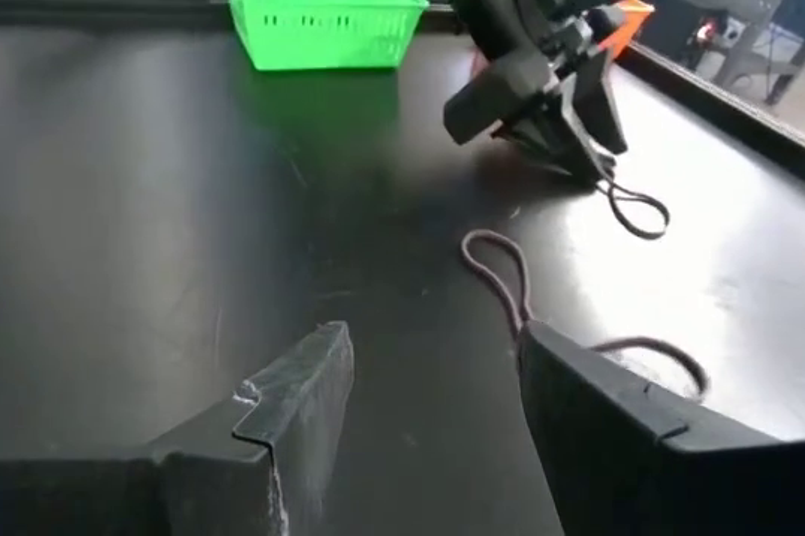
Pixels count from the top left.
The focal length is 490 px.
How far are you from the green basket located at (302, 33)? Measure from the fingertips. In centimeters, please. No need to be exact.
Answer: approx 34 cm
